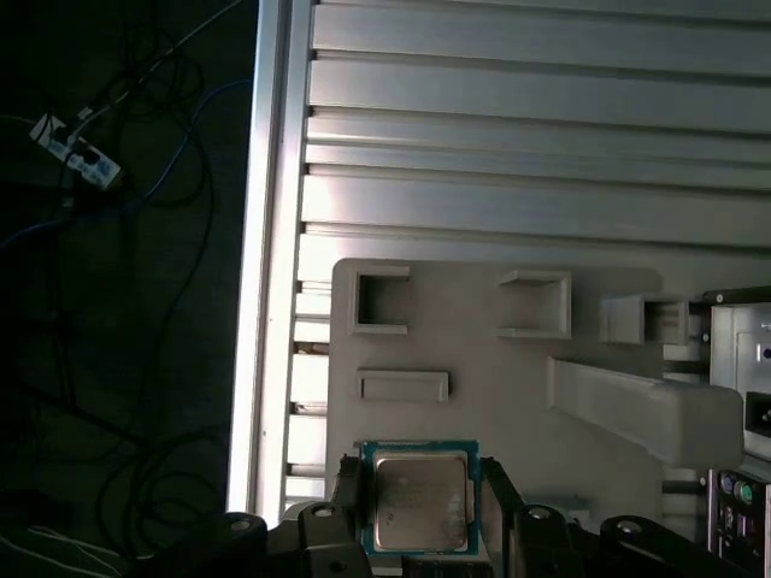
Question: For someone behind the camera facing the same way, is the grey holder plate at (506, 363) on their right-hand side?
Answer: yes

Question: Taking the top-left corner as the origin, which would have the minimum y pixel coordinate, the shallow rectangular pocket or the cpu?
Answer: the shallow rectangular pocket

